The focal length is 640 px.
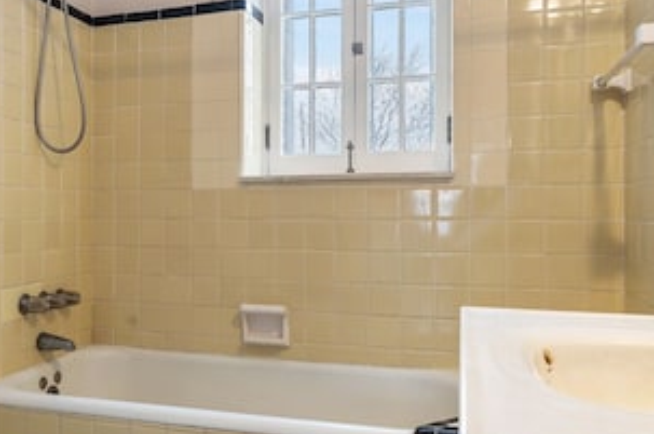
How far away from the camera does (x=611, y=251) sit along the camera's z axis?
2293mm

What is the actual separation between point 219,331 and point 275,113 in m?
0.91

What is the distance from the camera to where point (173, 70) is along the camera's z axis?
254 centimetres

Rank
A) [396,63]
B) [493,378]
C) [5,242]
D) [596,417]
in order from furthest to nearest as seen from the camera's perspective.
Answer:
[396,63]
[5,242]
[493,378]
[596,417]

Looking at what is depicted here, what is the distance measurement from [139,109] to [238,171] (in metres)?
0.52

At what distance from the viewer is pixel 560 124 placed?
7.57 feet

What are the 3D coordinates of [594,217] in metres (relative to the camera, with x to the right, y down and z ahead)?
(0.89, 0.00, 2.30)

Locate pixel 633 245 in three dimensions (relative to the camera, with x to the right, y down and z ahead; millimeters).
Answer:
(964, 87, 2187)

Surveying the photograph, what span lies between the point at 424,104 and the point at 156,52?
3.62 ft

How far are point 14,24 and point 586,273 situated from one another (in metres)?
2.18

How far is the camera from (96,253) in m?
2.61

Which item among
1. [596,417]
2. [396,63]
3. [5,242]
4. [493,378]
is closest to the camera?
[596,417]

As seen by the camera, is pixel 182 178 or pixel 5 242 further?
pixel 182 178

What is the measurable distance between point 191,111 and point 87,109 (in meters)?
0.46

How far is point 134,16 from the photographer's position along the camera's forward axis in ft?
8.45

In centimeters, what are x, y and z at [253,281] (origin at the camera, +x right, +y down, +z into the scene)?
(-30, 25, 248)

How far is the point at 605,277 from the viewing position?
230cm

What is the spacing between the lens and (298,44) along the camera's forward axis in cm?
262

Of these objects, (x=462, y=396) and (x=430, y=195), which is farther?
(x=430, y=195)

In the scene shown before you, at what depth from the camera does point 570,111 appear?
2300 mm

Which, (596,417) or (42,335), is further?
(42,335)

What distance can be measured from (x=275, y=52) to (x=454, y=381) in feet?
4.74

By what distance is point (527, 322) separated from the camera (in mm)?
1115
